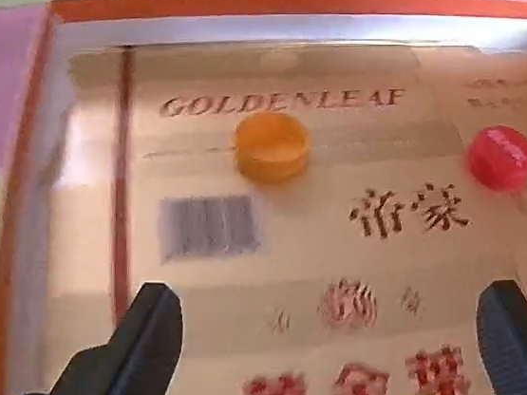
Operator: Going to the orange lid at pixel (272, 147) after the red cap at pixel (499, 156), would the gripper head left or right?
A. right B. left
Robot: B
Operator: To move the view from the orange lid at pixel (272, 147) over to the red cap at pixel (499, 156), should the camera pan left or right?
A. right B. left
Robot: A
